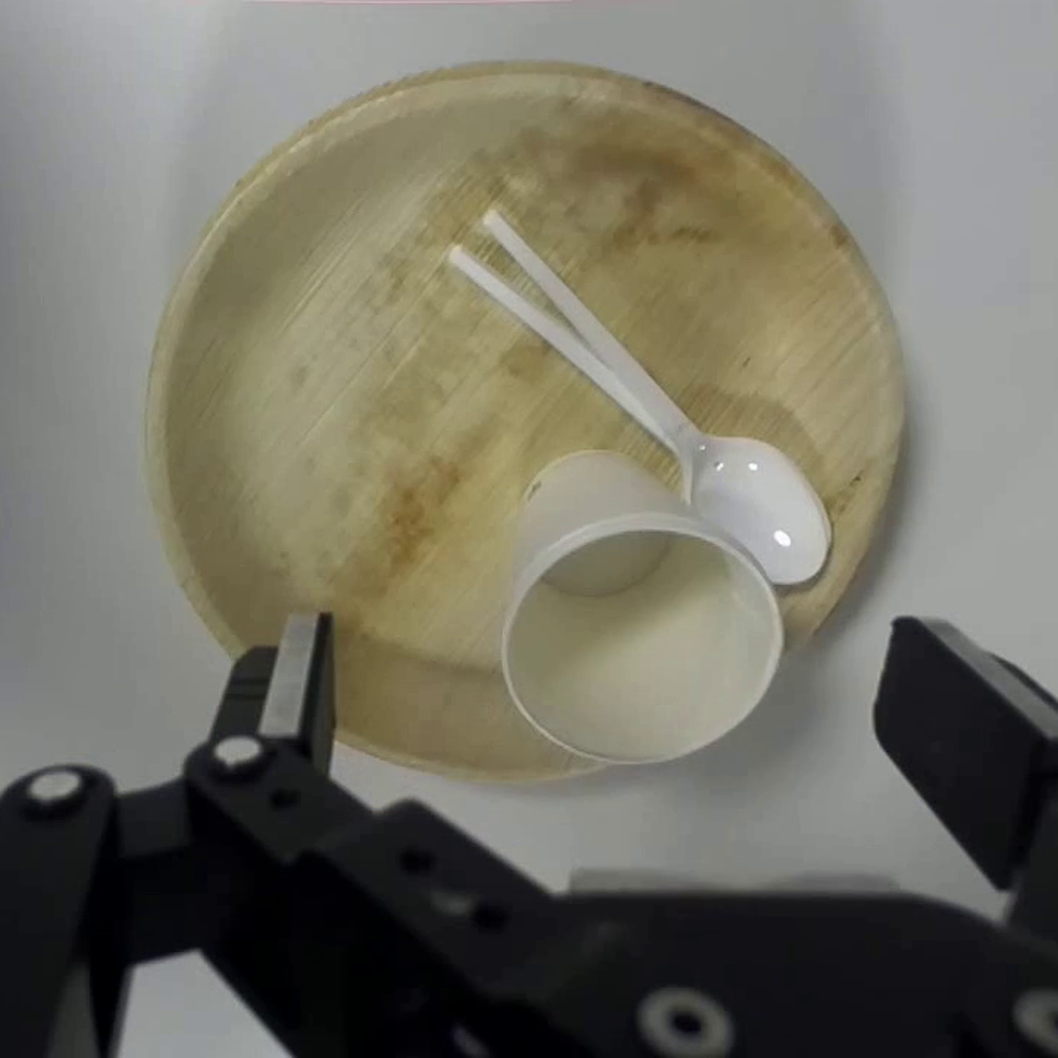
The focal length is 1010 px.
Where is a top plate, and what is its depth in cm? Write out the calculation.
Location: (363, 409)
Opposite edges: (193, 601), (834, 214)
Apparent size = √((834 − 193)² + (601 − 214)²) = 749 px
Actual size ≈ 24.2 cm
Depth = focal length × actual size / apparent size = 1010 × 24.2 / 749 = 32.6 cm
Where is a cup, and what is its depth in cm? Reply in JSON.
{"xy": [644, 626], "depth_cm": 35.0}
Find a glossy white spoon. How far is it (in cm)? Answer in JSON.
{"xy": [742, 479], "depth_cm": 34.2}
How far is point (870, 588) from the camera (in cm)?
39.2
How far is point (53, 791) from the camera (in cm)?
10.5
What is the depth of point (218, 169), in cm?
36.1
